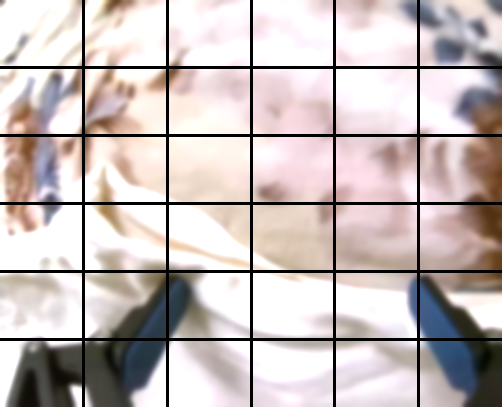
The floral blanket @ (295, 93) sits 4.7 inches from the camera.
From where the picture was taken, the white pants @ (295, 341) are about 4.0 inches away.
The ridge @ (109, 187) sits 5.1 inches from the camera.
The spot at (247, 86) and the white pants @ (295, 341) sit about 4.5 inches from each other.
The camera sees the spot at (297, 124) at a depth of 4.6 inches.
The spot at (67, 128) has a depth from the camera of 6.2 inches.
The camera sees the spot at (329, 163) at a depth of 4.5 inches.
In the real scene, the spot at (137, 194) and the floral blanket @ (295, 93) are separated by 3.4 inches, point to point.
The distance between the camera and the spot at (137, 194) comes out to 4.9 inches.
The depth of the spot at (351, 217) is 4.3 inches.
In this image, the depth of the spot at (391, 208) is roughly 4.2 inches.
